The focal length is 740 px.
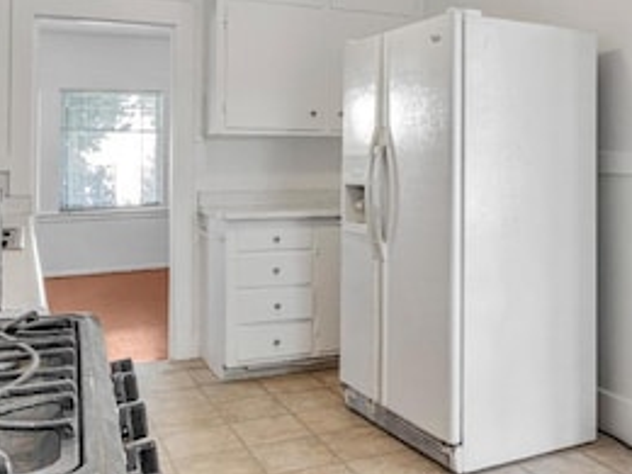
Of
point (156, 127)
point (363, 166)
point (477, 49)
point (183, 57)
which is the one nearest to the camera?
point (477, 49)

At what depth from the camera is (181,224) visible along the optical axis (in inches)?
167

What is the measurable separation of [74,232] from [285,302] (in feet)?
14.0

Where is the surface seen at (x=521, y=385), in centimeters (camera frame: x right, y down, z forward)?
(79, 56, 282)

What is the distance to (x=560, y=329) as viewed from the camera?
9.43 ft

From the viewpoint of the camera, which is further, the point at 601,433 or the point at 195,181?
the point at 195,181

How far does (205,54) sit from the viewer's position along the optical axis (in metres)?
4.13

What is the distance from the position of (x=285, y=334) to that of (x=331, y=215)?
683 mm

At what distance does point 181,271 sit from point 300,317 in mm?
759

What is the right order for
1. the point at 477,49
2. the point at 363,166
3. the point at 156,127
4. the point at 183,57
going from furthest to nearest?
the point at 156,127
the point at 183,57
the point at 363,166
the point at 477,49

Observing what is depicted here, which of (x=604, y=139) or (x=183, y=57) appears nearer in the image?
(x=604, y=139)

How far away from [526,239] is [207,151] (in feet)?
6.87

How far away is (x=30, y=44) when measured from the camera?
389cm

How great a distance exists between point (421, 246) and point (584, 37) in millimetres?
1064

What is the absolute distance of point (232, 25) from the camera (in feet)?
13.0

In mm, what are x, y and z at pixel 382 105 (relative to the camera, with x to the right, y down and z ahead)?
(288, -560, 3071)

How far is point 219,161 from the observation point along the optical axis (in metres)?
4.29

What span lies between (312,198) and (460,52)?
2.02 m

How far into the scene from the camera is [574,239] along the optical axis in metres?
2.88

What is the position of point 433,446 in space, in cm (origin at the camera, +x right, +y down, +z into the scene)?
(45, 78, 284)

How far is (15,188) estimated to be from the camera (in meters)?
3.80

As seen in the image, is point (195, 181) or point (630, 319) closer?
point (630, 319)

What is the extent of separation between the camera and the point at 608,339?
9.98 feet
